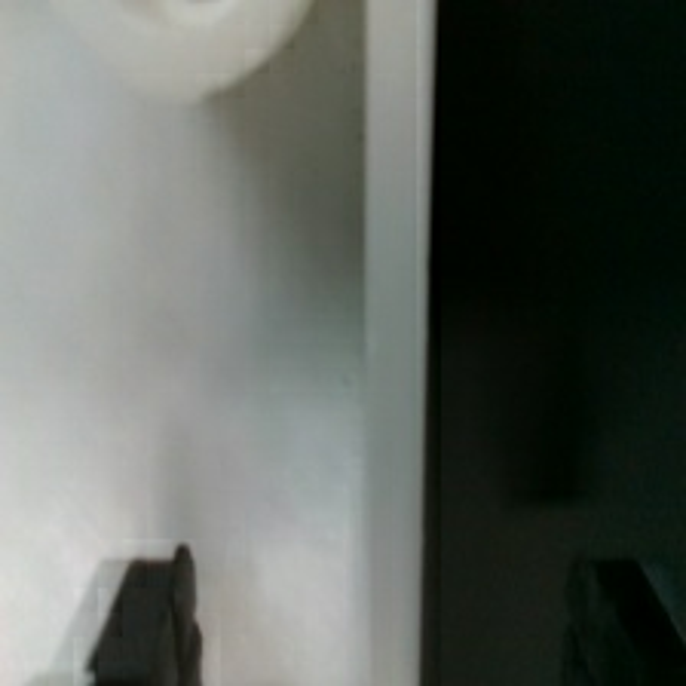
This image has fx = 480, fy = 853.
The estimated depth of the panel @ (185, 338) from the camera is 3 in.
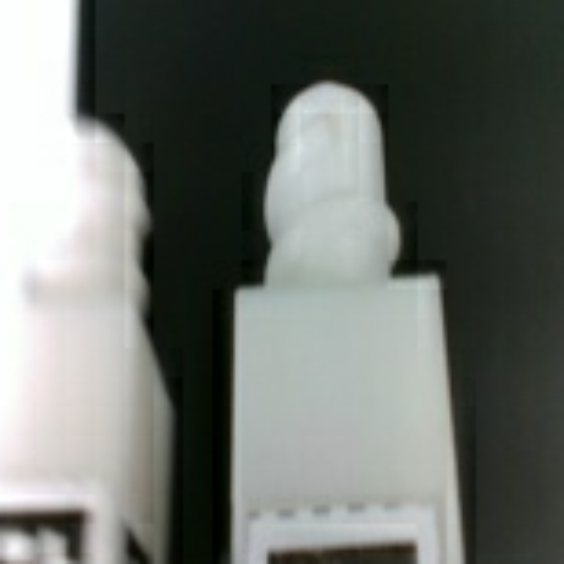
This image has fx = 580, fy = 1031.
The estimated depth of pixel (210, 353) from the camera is 6 in.
